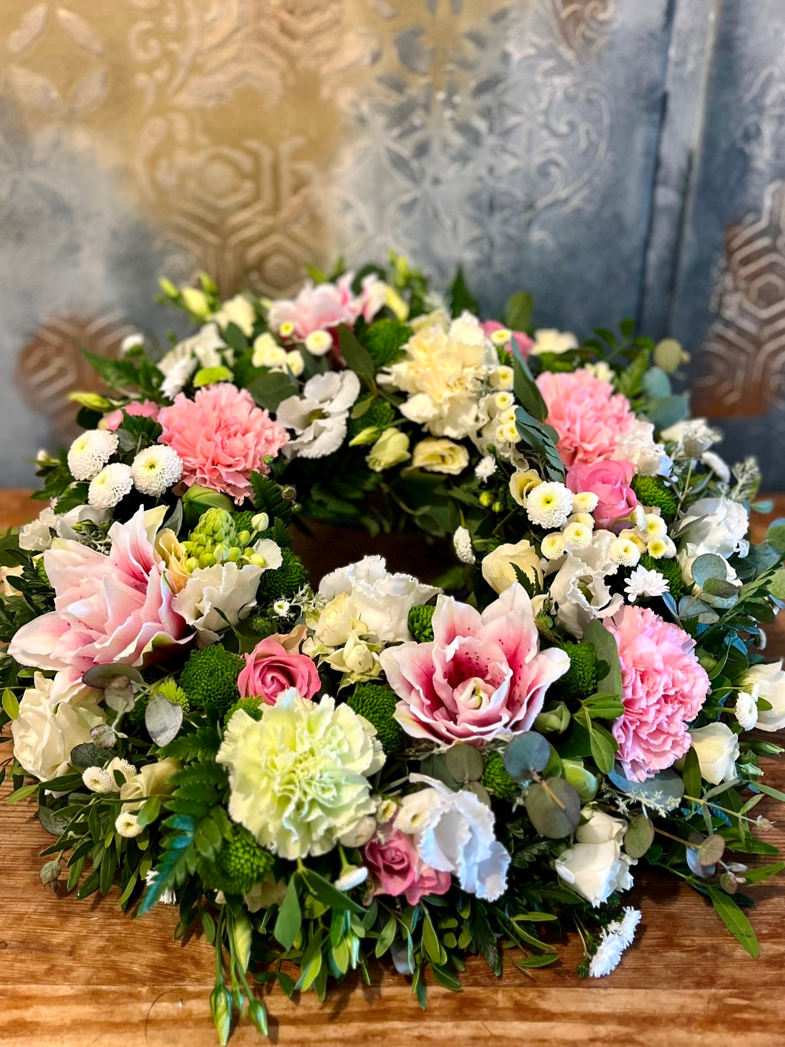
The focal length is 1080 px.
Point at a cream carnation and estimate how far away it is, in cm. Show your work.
Location: (301, 773)
Edges: (263, 846), (338, 706)
Span in the image = √((338 - 263)² + (846 - 706)²) = 159 px
Real span ≈ 7.1 cm
Depth = focal length · real span / span in the image = 1080 · 7.1 / 159 = 48.2 cm
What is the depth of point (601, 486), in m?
0.59
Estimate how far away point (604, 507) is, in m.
0.59
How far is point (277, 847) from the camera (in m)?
0.47
